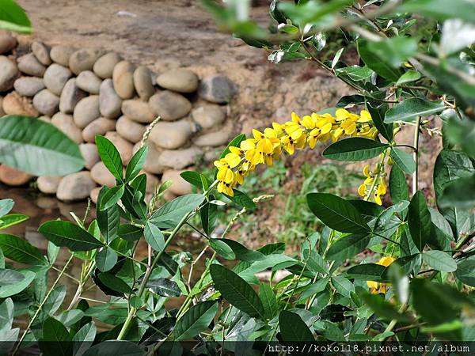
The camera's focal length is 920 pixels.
- Tell me the width of the green leaf @ column 355, row 149 in the real world.
- It measures about 2.1 centimetres.
- Compare the yellow flower cluster @ column 289, row 142 with the green leaf @ column 355, row 149 and say which is bigger.
- The yellow flower cluster is larger.
- What is the longest dimension of the pebble @ column 171, row 134?
- 18.4 centimetres, roughly.
- Report the depth value at the yellow flower cluster @ column 289, row 142.
- Maybe 84.8 centimetres.
- Which would the camera see as farther away: the yellow blossom on stalk @ column 378, row 285 or the pebble @ column 171, row 134?
- The pebble, it's more distant.
